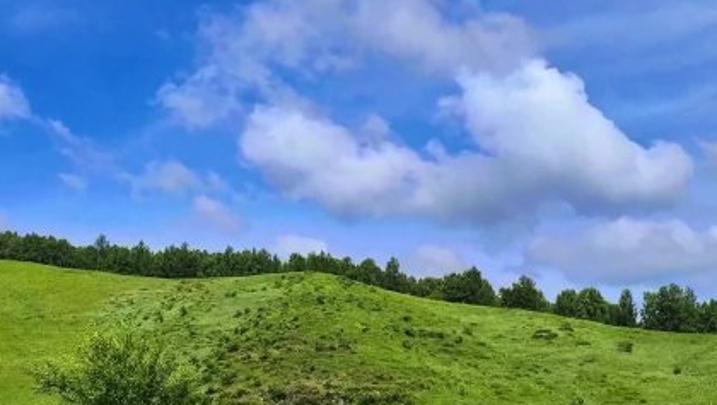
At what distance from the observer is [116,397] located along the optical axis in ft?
196

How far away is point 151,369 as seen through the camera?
61417 mm

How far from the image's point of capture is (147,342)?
210 ft

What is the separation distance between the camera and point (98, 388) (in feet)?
197

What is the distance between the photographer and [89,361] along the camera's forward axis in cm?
6127

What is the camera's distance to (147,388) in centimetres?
6070

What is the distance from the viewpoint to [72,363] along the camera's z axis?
62606 millimetres

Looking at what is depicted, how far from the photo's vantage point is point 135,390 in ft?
197

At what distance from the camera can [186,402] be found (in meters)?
62.6
